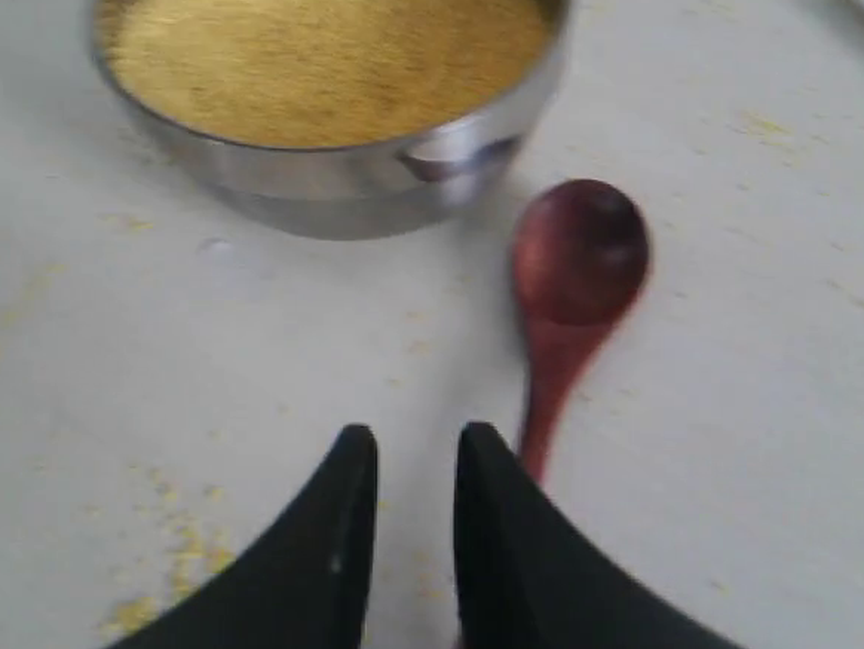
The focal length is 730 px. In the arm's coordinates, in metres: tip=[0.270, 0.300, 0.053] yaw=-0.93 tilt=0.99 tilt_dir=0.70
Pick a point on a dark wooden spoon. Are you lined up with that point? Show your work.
Dark wooden spoon: pixel (582, 241)
Where the gripper would land if lowered straight down: (438, 581)
Error right in the image: about 0.044 m
Error up in the image: about 0.093 m
Image right, in the arm's axes = (cos(yaw), sin(yaw)) = (cos(-0.93), sin(-0.93)) = (0.598, -0.802)
Image up, in the arm's axes = (-sin(yaw), cos(yaw)) = (0.802, 0.598)
Move = error right * image right + error up * image up = 0.044 * (0.598, -0.802) + 0.093 * (0.802, 0.598) = (0.101, 0.020) m
Target = tip + move = (0.270, 0.300) + (0.101, 0.020) = (0.371, 0.320) m
Distance to move = sqrt(0.101^2 + 0.020^2) = 0.103 m
Lined up (within 0.02 m)? 0.103 >= 0.02, so no
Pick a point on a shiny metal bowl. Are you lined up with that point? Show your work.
Shiny metal bowl: pixel (401, 184)
Where the gripper would land if lowered straight down: (438, 581)
Error right in the image: about -0.006 m
Error up in the image: about 0.088 m
Image right, in the arm's axes = (cos(yaw), sin(yaw)) = (cos(-0.93), sin(-0.93)) = (0.598, -0.802)
Image up, in the arm's axes = (-sin(yaw), cos(yaw)) = (0.802, 0.598)
Move = error right * image right + error up * image up = -0.006 * (0.598, -0.802) + 0.088 * (0.802, 0.598) = (0.067, 0.057) m
Target = tip + move = (0.270, 0.300) + (0.067, 0.057) = (0.337, 0.357) m
Distance to move = sqrt(0.067^2 + 0.057^2) = 0.088 m
Lined up (within 0.02 m)? 0.088 >= 0.02, so no
